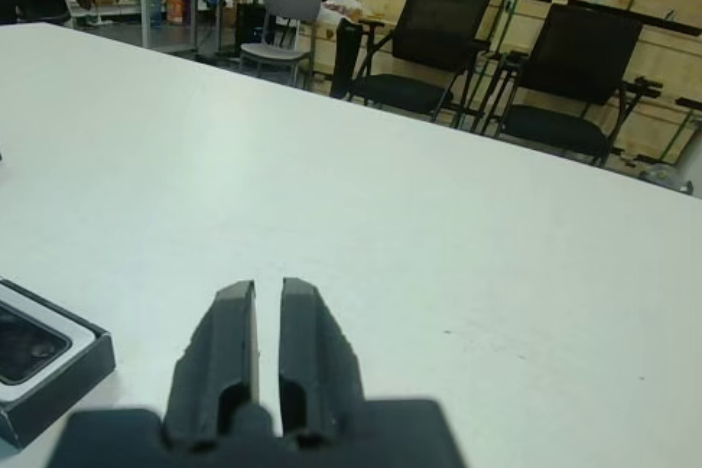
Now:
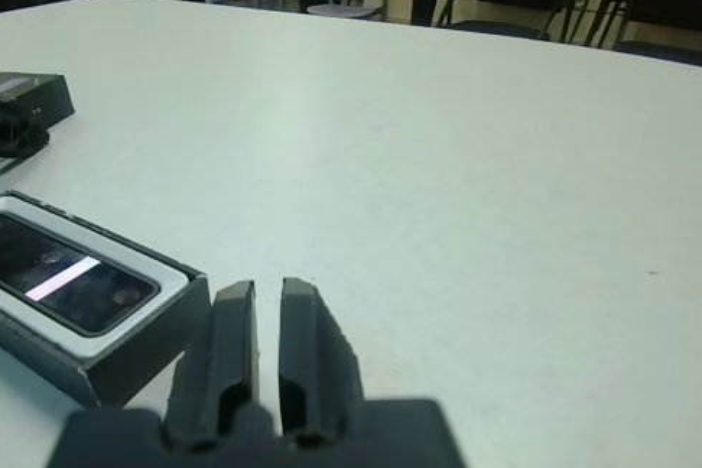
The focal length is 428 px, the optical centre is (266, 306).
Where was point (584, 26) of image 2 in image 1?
[482, 88]
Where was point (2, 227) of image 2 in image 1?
out of view
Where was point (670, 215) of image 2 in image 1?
[475, 286]
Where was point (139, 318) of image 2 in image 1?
[52, 369]
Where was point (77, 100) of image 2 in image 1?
[4, 147]
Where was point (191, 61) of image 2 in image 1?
[117, 112]
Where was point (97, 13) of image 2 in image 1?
[27, 46]
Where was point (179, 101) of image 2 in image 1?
[103, 155]
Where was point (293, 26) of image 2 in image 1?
[215, 84]
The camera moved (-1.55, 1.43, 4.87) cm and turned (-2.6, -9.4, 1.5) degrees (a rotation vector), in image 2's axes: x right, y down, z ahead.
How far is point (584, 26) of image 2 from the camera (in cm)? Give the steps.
Match in image 1: (482, 88)
Lens distortion: small
Without the rotation = (482, 88) rotated by (2.6, 9.4, -1.5) degrees = (579, 30)
Parallax in x = 579 - 584 = -5 px, too small to triangulate
Depth ≈ 199.8 cm
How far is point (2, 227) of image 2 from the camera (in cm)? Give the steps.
Match in image 1: out of view, so can't triangulate
Depth ≈ 15.9 cm
